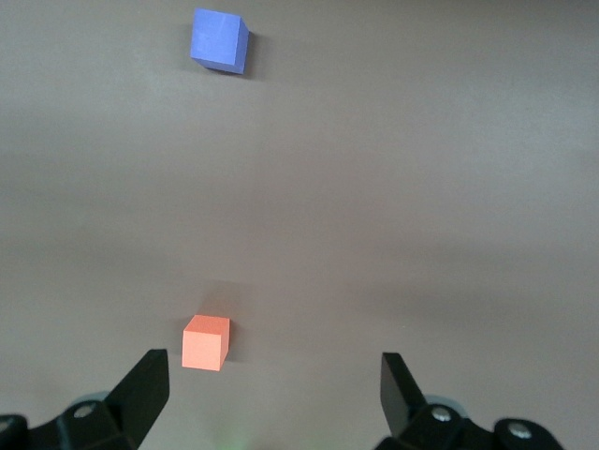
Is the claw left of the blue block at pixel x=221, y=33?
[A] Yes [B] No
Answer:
B
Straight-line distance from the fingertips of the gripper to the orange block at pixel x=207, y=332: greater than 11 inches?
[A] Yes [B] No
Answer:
A
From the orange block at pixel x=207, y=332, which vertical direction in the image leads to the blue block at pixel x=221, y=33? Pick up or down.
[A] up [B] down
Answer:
A
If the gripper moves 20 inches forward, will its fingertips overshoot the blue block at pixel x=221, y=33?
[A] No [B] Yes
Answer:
B
